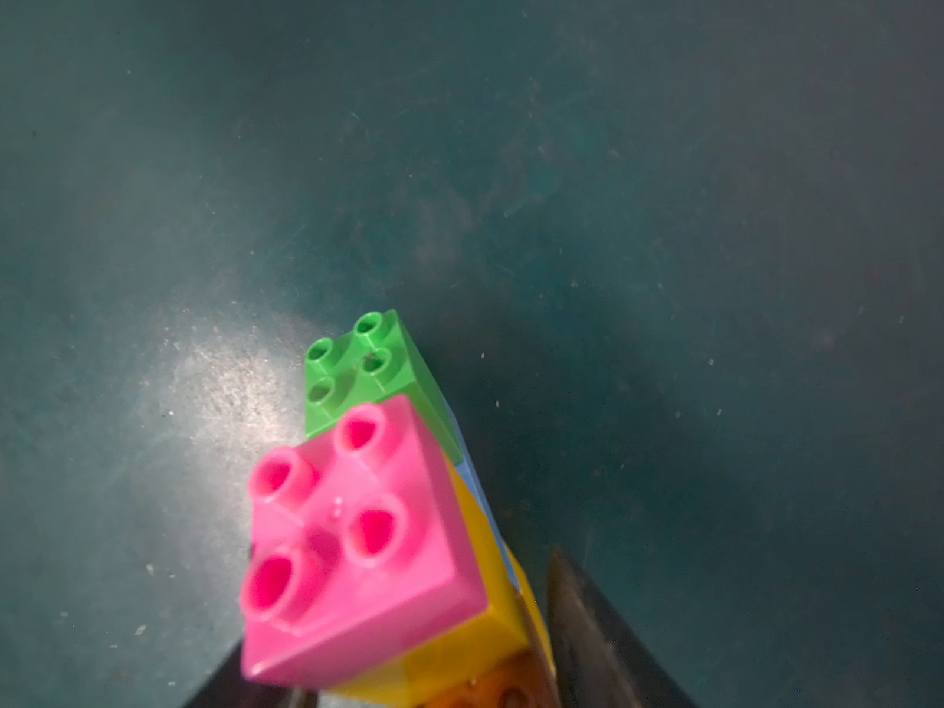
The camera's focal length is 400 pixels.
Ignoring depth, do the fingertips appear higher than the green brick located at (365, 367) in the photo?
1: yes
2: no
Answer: 2
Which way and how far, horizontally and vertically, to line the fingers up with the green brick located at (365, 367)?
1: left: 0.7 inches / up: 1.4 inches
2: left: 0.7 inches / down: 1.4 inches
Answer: 1
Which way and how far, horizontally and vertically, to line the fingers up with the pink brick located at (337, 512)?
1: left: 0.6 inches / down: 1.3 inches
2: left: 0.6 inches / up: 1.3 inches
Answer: 2
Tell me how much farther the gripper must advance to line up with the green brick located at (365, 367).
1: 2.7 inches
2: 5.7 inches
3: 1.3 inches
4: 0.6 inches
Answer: 3
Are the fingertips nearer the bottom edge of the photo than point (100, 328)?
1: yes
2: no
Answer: 1
